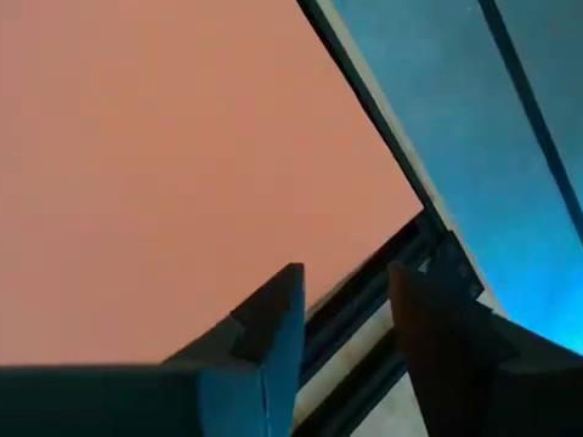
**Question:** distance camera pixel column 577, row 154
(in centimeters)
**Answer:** 154.8 centimeters

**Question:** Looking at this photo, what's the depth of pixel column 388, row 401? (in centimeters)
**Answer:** 30.9 centimeters

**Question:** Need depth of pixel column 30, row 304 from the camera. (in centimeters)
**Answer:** 21.1 centimeters

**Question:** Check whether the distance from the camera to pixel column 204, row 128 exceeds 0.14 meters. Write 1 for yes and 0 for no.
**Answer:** 1

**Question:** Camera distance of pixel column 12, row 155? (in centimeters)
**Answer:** 20.3 centimeters

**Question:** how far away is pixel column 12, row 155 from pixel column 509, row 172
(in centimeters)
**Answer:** 154.0 centimeters

